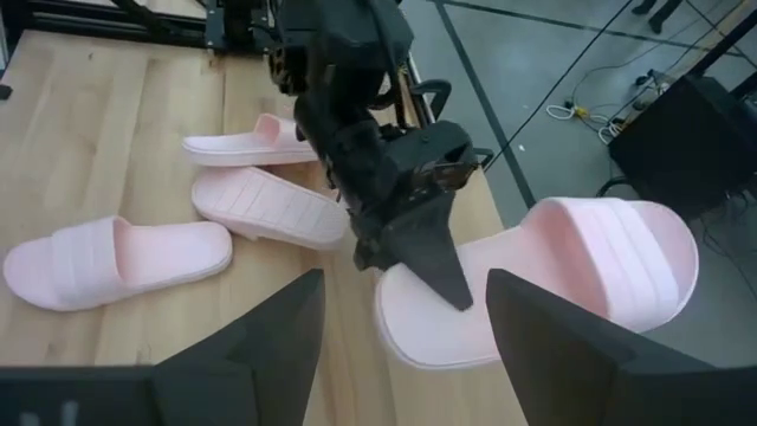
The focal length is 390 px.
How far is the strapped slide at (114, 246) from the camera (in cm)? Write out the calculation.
Real size ≈ 10.1 cm
Edge pixels: (107, 217), (127, 295)
Apparent size = sqrt((127 - 107)^2 + (295 - 217)^2) = 81 px
Depth = focal length * real size / apparent size = 390 * 10.1 / 81 = 48.6 cm
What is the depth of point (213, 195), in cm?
55.1
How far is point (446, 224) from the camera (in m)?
0.27
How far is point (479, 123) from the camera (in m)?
2.18
